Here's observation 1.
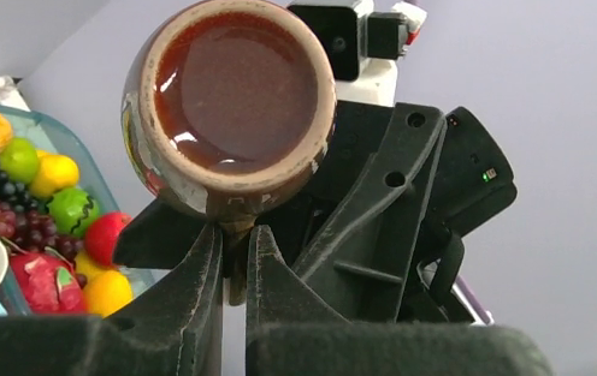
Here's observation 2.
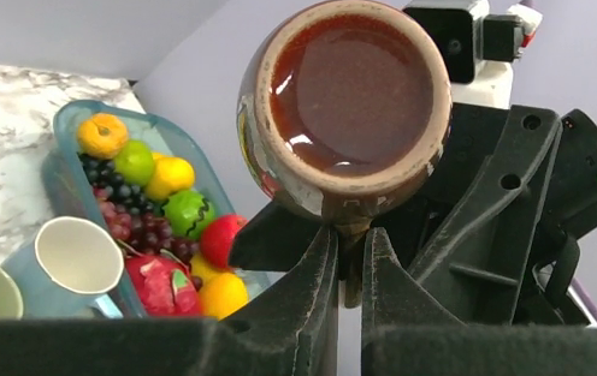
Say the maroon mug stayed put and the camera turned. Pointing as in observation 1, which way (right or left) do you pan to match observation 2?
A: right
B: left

B

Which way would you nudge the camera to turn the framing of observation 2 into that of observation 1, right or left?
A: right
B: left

A

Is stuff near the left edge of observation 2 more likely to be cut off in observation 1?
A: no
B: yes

B

